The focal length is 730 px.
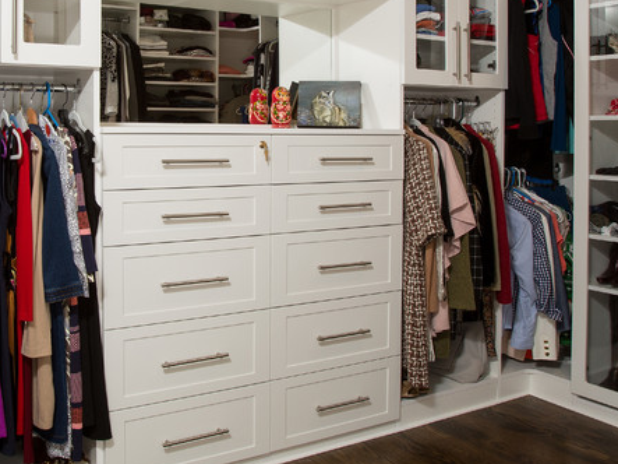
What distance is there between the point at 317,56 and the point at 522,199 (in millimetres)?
1176

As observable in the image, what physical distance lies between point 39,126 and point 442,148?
172cm

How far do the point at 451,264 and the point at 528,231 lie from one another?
47 cm

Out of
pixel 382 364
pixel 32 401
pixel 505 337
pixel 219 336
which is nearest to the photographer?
pixel 32 401

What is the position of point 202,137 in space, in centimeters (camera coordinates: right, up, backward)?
(-38, 33, -251)

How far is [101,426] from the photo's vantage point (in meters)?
2.35

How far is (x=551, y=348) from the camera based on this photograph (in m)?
3.61

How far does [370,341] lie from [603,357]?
3.75 feet

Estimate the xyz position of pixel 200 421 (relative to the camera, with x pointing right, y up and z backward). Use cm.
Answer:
(-39, -67, -263)

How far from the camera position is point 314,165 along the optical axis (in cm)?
283

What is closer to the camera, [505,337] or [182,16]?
[182,16]

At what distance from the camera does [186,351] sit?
2.57m

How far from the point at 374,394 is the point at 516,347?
81 centimetres

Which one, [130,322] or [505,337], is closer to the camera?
[130,322]

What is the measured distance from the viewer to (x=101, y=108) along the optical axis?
2.48m

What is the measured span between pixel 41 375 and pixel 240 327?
0.76 m

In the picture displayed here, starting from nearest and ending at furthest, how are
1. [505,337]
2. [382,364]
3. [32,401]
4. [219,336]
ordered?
[32,401] → [219,336] → [382,364] → [505,337]

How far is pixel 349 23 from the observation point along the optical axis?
3310mm

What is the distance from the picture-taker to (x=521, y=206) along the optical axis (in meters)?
3.56

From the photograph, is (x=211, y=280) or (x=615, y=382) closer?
(x=211, y=280)

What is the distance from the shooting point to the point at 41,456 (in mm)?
2394

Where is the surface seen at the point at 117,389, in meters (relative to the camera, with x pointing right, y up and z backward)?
(-0.64, -0.52, -2.43)

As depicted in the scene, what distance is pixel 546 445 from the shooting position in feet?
10.5
